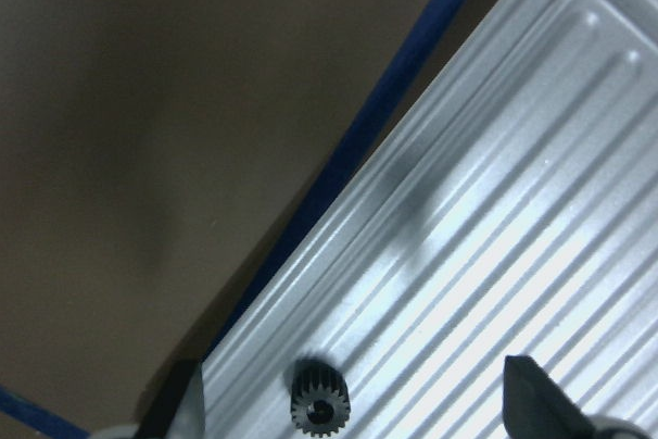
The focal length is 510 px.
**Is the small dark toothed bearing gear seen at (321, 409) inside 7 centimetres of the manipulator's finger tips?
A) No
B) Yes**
B) Yes

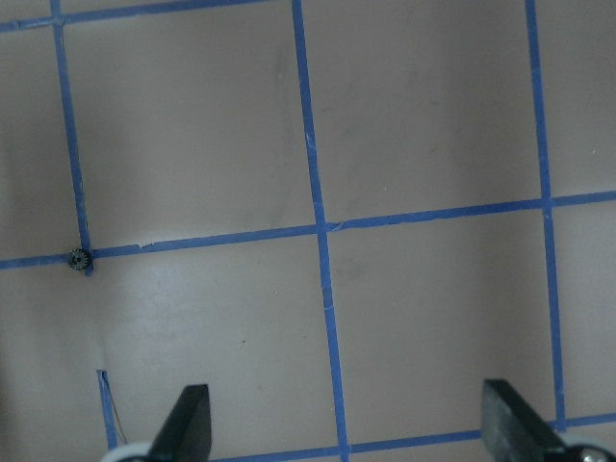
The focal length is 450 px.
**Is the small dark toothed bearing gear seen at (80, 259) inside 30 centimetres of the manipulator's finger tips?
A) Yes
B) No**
B) No

